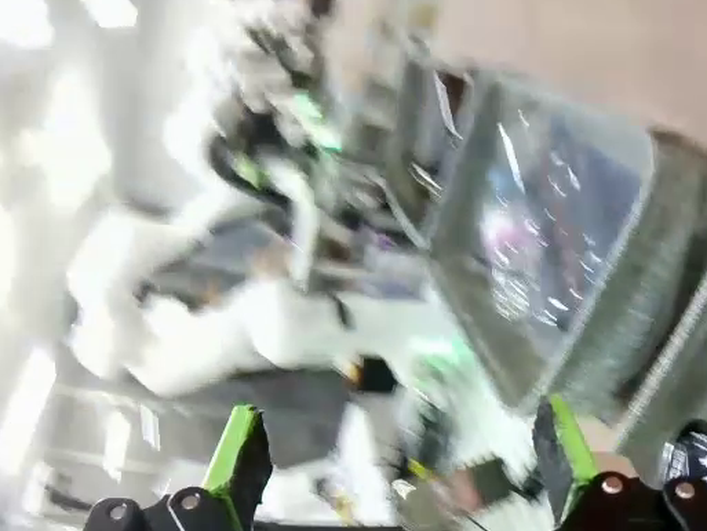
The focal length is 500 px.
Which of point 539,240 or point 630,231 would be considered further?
point 539,240

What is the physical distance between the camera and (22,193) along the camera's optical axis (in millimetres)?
2526

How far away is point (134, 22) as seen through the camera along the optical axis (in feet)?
12.663

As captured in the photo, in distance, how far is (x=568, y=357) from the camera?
30.2 cm

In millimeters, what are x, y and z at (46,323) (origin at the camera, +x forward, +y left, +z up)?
(2988, 2120, -380)

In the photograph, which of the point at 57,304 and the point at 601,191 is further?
the point at 57,304

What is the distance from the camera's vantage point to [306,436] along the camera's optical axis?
342.5 cm

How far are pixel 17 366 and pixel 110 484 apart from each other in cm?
93.2

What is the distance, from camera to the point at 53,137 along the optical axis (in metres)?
2.819

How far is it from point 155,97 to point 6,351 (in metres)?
3.263

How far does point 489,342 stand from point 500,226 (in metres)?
0.167

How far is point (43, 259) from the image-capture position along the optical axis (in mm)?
2896

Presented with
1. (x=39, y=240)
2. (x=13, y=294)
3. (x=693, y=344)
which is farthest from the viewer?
(x=39, y=240)

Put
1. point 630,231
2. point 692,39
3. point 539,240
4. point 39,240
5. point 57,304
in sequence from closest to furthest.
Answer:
point 630,231, point 692,39, point 539,240, point 39,240, point 57,304

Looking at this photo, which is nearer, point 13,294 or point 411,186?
point 411,186

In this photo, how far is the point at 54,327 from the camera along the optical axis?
10.242ft

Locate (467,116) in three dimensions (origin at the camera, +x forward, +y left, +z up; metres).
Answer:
(0.514, -0.121, 0.161)

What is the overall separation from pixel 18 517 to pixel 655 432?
307.0 centimetres

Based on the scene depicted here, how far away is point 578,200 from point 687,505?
0.412 metres

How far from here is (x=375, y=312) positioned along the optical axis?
3.150 ft

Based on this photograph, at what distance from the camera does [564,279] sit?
1.506 feet

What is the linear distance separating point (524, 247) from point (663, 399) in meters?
0.283

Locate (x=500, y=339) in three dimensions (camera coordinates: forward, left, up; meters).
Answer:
(0.440, -0.134, -0.068)
